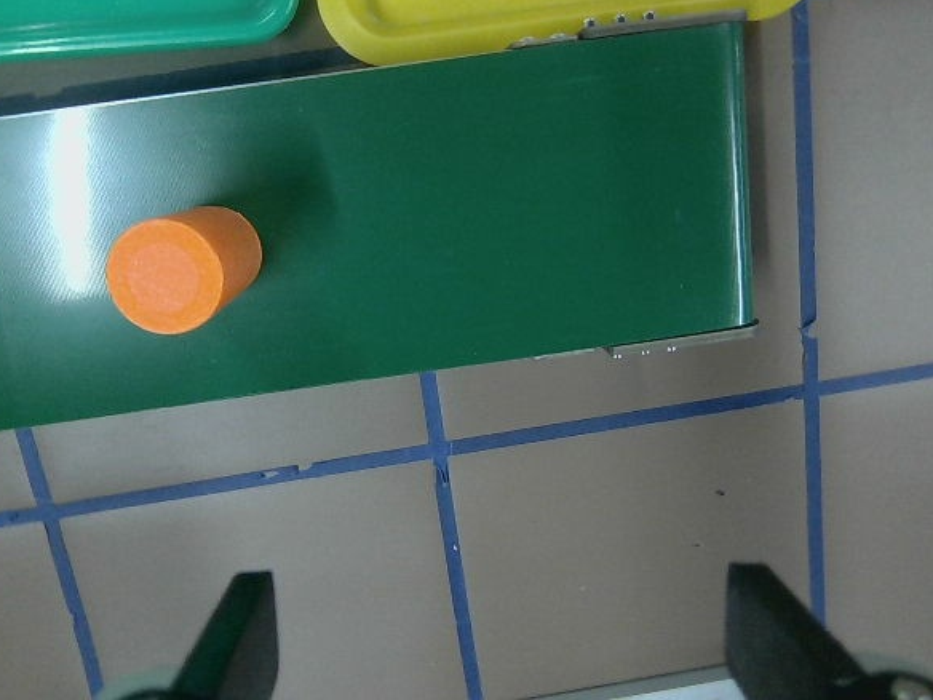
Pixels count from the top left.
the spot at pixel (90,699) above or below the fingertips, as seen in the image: below
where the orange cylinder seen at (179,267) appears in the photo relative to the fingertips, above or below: above
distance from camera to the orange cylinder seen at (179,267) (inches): 11
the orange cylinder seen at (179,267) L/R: left
